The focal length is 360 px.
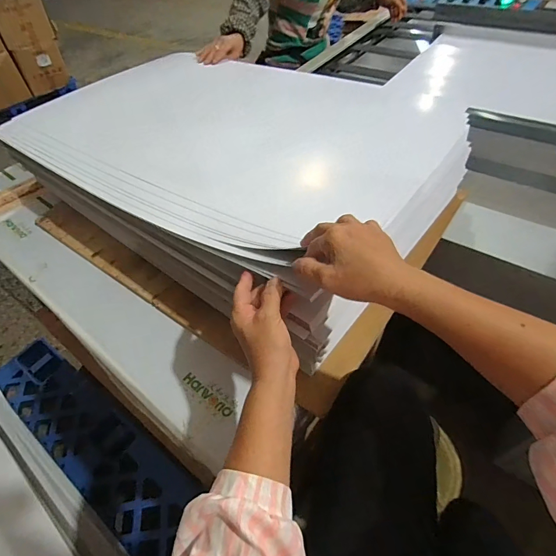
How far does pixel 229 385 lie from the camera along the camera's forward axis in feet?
1.787

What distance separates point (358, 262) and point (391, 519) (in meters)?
0.303

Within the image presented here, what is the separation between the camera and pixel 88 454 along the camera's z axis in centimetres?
114.8

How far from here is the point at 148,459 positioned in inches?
41.79

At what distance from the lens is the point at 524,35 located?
4.405ft

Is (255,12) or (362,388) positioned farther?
(255,12)

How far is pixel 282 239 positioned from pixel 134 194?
30.0cm

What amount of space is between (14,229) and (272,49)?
1.182 m

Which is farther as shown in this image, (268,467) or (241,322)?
(241,322)

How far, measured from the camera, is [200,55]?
979 millimetres

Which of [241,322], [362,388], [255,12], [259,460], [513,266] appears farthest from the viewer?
[255,12]

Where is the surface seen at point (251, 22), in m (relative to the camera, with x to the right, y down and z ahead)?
(-0.080, -0.752, 1.067)

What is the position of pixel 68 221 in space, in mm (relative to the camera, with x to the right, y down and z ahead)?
(-478, -128, 792)

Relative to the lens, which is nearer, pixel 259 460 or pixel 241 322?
pixel 259 460

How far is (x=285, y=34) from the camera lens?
1.373 meters

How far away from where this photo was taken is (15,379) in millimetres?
1316

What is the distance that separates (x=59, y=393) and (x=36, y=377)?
0.129 m

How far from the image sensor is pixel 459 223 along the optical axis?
0.735m

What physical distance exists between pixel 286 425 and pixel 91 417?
1.128 m

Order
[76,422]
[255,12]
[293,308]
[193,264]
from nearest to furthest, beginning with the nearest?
[293,308] < [193,264] < [255,12] < [76,422]

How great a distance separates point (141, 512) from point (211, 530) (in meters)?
0.884

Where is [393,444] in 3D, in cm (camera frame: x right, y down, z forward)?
(14.4, 21.1, 45.9)

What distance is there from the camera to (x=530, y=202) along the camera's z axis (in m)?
0.820
